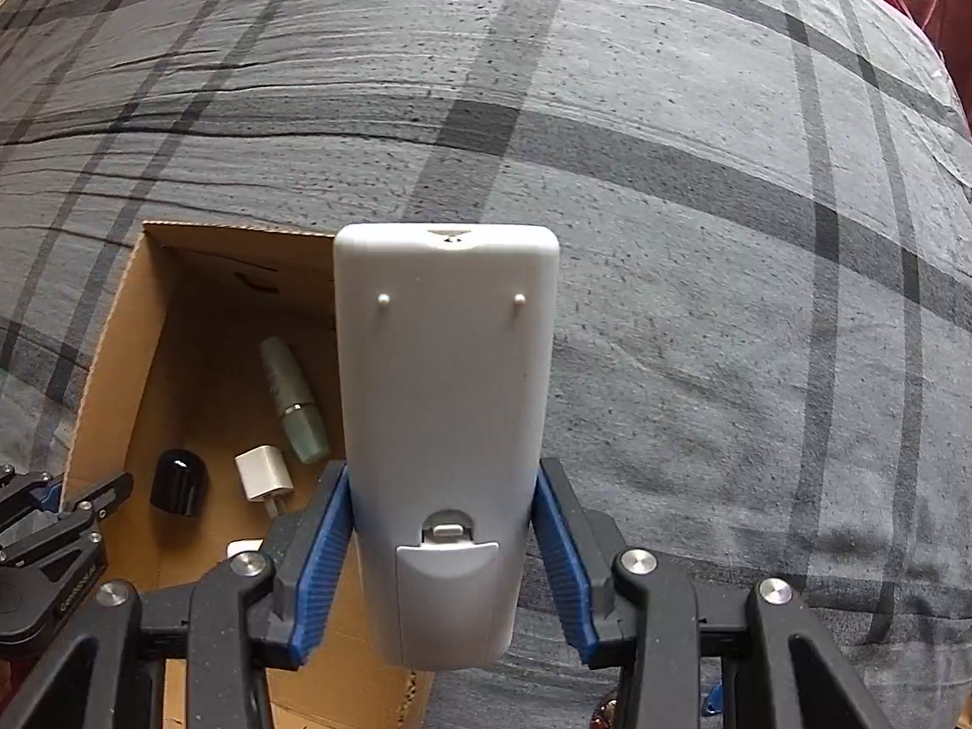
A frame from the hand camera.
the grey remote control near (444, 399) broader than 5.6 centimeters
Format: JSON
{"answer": false}

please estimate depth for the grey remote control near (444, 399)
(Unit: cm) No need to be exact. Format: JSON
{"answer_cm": 10}

